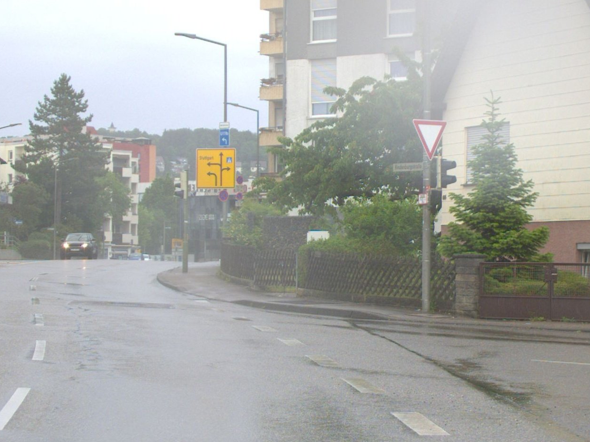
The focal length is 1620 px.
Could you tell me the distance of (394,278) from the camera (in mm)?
31339

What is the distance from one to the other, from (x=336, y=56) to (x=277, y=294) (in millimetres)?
28980

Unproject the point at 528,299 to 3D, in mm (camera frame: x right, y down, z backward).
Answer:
(4095, 1376, -28452)

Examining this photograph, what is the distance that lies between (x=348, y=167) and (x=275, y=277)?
12.4 ft

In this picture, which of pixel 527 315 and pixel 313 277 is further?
pixel 313 277

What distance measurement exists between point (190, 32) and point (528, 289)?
1319 inches

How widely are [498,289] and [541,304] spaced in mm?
1035

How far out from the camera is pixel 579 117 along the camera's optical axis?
32876 mm

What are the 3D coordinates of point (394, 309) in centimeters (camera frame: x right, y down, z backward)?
(179, 159, -2922)

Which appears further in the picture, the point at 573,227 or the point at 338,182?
the point at 338,182

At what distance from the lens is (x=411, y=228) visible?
112 feet

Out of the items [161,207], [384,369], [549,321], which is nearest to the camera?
[384,369]

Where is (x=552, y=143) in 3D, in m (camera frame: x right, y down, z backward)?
(5.34, -1.58, -33.64)

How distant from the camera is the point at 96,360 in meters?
17.7

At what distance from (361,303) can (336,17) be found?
3291cm

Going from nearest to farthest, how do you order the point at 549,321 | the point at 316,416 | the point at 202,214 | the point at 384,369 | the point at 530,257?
the point at 316,416 → the point at 384,369 → the point at 549,321 → the point at 530,257 → the point at 202,214

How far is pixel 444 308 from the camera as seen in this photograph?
2966 centimetres

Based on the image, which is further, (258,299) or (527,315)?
(258,299)

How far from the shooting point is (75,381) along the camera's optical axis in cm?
1541

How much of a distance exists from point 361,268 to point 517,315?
460 centimetres

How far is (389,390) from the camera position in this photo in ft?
50.0

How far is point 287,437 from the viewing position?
11.8 meters

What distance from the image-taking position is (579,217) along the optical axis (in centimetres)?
3282
